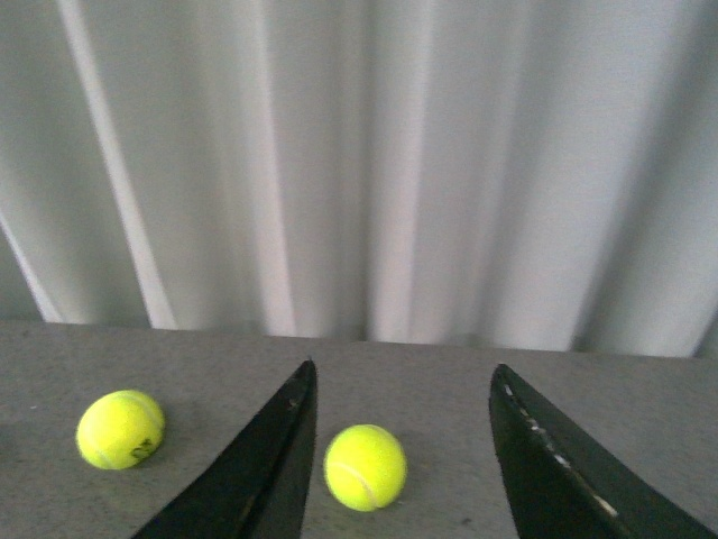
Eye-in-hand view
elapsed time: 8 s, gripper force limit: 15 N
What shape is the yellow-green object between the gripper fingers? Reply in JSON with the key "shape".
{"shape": "sphere"}
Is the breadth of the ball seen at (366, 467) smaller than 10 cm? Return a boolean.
True
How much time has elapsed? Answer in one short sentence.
The elapsed time is 8 s.
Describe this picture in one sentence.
Two yellow-green tennis balls rest on a dark grey surface in front of a pale grey curtain, with two black gripper fingers reaching in from the bottom.
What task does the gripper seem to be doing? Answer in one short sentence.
It seems to be moving in to pick up a tennis ball.
